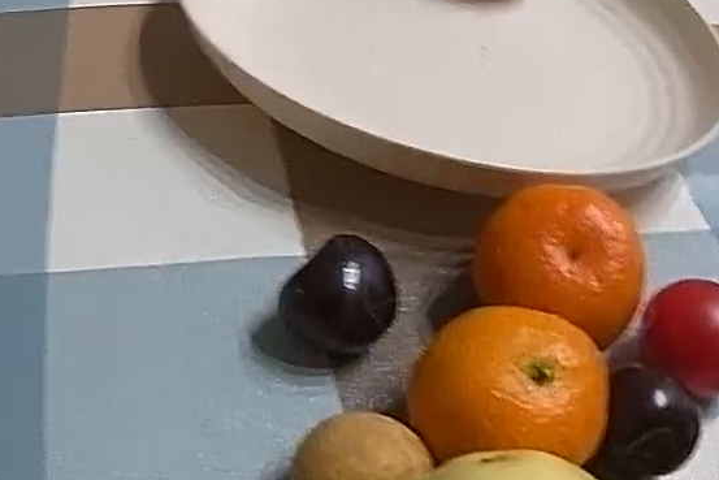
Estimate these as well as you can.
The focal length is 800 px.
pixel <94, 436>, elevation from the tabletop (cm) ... 0
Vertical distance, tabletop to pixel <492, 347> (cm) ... 3
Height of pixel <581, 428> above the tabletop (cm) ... 3
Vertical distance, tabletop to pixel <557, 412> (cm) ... 3
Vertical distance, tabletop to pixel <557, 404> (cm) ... 3
